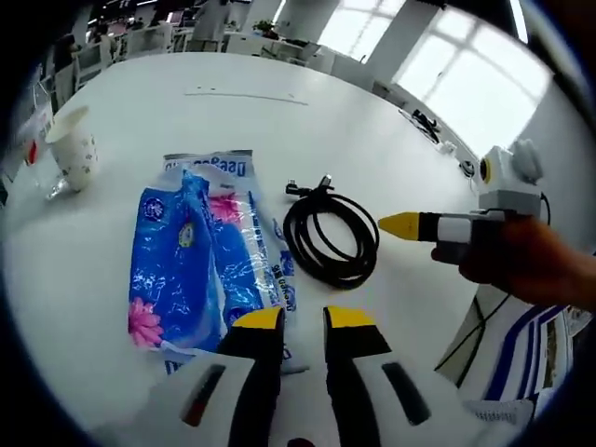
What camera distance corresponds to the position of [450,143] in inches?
43.68

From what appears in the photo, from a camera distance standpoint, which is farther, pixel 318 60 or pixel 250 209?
pixel 318 60

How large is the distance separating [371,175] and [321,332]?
27.3 centimetres

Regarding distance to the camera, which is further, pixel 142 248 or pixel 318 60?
pixel 318 60

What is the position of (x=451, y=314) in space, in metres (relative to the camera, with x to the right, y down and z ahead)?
(0.230, 0.145, 0.217)

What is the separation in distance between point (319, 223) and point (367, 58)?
344.2 centimetres

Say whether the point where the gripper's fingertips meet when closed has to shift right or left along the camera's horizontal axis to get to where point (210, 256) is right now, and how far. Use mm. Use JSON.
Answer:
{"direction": "left", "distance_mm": 60}

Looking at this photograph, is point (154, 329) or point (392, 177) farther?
point (392, 177)

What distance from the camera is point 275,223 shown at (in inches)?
7.42

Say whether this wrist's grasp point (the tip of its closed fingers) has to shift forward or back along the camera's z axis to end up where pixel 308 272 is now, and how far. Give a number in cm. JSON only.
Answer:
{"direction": "forward", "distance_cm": 5.3}

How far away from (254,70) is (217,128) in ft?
1.444

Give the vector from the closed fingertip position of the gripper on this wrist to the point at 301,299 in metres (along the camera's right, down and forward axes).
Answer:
(0.000, 0.017, 0.036)

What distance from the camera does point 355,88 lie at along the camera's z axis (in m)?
0.927

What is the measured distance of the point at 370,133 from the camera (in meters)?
0.469

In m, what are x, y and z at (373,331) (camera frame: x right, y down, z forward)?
(0.033, 0.052, 0.079)

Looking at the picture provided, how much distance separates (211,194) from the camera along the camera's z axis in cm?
16.6

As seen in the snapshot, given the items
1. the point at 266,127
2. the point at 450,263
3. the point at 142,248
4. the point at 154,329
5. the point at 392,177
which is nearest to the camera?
the point at 154,329

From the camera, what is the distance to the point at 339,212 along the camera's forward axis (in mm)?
235

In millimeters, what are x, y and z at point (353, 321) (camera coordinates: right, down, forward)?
(25, 51, 88)

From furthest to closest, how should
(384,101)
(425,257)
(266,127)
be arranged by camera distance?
(384,101) → (266,127) → (425,257)

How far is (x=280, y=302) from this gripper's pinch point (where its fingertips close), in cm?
2.8

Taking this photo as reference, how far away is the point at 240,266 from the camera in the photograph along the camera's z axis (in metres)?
0.141

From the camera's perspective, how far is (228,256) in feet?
0.460

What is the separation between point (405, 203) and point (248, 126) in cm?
30.2

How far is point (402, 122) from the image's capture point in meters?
0.869

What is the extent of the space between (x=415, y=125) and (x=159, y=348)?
1495 millimetres

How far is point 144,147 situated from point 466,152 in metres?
2.462
